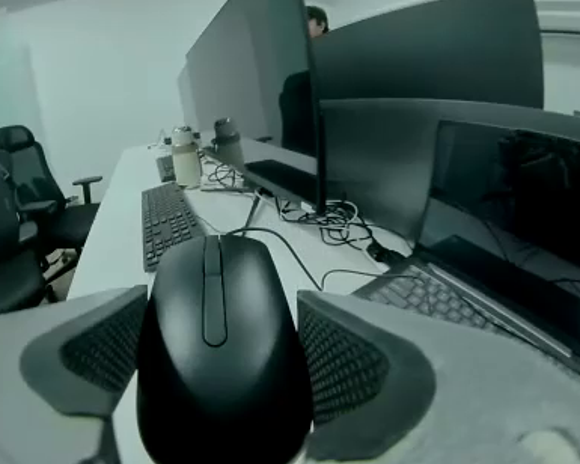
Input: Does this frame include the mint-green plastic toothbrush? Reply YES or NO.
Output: NO.
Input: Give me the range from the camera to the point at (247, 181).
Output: 69.3 centimeters.
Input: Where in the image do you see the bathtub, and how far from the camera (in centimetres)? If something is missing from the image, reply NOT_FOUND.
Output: NOT_FOUND
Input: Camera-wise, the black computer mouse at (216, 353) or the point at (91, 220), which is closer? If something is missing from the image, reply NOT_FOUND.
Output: The black computer mouse at (216, 353).
